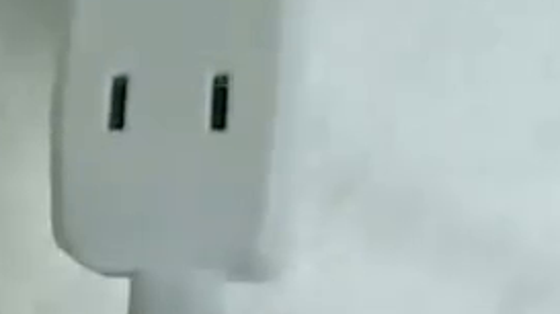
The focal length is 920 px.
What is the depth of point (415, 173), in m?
0.154
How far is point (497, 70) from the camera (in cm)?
14.7
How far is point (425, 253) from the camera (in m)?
0.160
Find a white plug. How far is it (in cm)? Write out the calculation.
Location: (173, 109)
Edge pixels: (58, 91), (291, 103)
Size in pixels = √((291 - 58)² + (103 - 91)²) = 233 px
Actual size ≈ 3.4 cm
Distance from the camera = focal length · actual size / size in pixels = 920 · 3.4 / 233 = 13.4 cm
